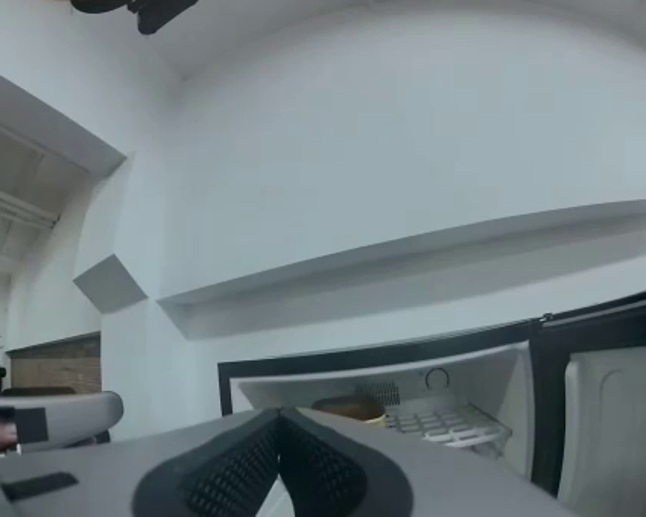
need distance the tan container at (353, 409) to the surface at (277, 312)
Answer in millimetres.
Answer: Roughly 448 mm.
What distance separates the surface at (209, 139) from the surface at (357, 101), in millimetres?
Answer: Roughly 649 mm.
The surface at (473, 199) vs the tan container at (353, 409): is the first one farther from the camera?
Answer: Yes.
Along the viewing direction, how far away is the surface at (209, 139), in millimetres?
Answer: Roughly 935 mm.
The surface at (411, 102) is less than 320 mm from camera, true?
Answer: No.
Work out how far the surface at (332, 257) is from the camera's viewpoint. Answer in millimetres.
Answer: Roughly 635 mm.
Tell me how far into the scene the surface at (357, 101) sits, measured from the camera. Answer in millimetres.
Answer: Roughly 789 mm.
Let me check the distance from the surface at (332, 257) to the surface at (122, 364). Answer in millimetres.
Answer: Roughly 891 mm.
